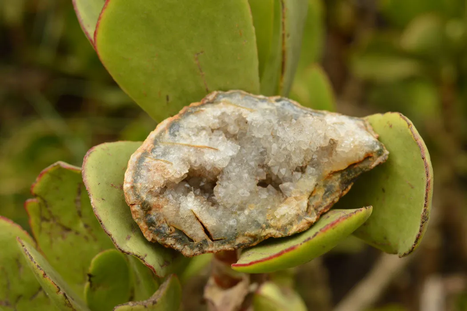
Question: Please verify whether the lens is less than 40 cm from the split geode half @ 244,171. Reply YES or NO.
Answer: YES

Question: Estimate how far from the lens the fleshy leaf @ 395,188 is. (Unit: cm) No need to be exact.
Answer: 21 cm

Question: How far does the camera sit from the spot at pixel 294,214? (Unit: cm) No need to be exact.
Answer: 20 cm

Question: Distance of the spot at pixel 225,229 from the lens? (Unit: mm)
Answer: 199 mm

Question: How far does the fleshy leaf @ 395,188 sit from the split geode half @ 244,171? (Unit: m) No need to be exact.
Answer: 0.05 m

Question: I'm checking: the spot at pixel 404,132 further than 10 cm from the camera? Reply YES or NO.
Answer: YES

